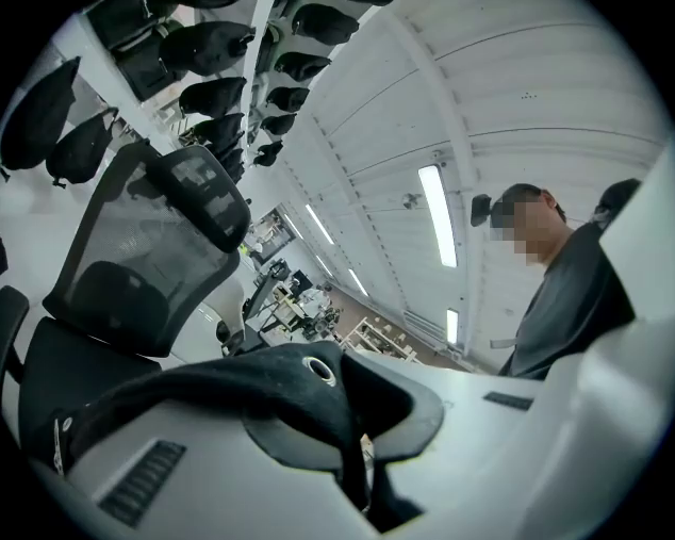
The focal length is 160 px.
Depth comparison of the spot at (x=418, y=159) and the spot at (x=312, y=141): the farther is the spot at (x=312, y=141).
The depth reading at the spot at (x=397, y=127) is 1.38 metres.
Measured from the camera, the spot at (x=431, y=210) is 1.48 metres away.
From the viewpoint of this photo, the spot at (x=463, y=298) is 2.42 metres away.
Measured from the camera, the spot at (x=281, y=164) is 3.85 metres away.
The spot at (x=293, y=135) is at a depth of 2.68 metres.
